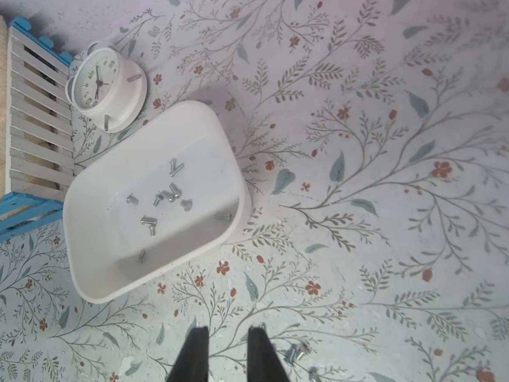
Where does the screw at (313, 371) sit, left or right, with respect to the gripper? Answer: It's right for the screw at (313, 371).
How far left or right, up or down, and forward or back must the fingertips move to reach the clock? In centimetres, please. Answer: Move the gripper 18.3 cm to the left, 6.1 cm up and 34.8 cm forward.
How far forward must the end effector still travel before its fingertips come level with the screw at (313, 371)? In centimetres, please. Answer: It's 9.5 cm.
